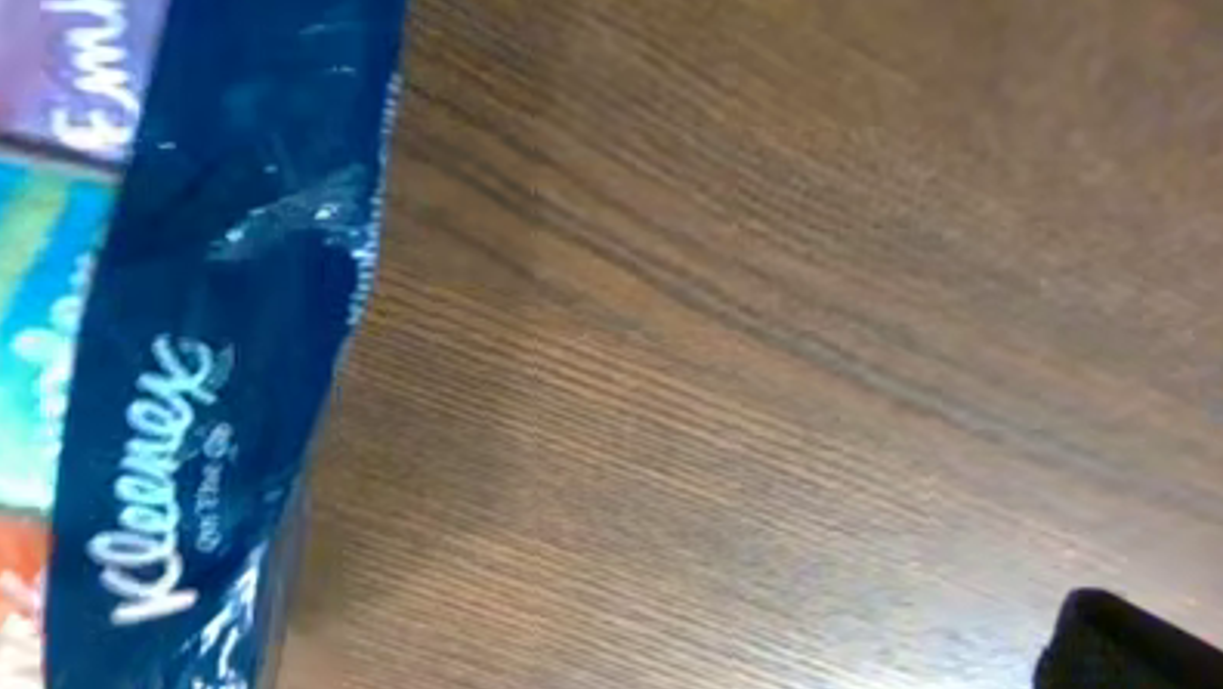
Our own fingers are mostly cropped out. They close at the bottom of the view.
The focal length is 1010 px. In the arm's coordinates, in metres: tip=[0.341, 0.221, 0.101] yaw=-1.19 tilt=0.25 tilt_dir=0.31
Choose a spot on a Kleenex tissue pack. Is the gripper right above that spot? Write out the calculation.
Kleenex tissue pack: pixel (137, 270)
Going straight down, the gripper lands at: (521, 357)
Error right in the picture: about -0.056 m
Error up in the picture: about 0.027 m
Picture right, in the arm's axes = (cos(yaw), sin(yaw)) = (cos(-1.19), sin(-1.19)) = (0.372, -0.928)
Picture up, in the arm's axes = (-sin(yaw), cos(yaw)) = (0.928, 0.372)
Move = error right * picture right + error up * picture up = -0.056 * (0.372, -0.928) + 0.027 * (0.928, 0.372) = (0.004, 0.062) m
New position = tip + move = (0.341, 0.221) + (0.004, 0.062) = (0.345, 0.283) m
Length of the move = sqrt(0.004^2 + 0.062^2) = 0.062 m
Lined up (within 0.02 m)? 0.062 >= 0.02, so no
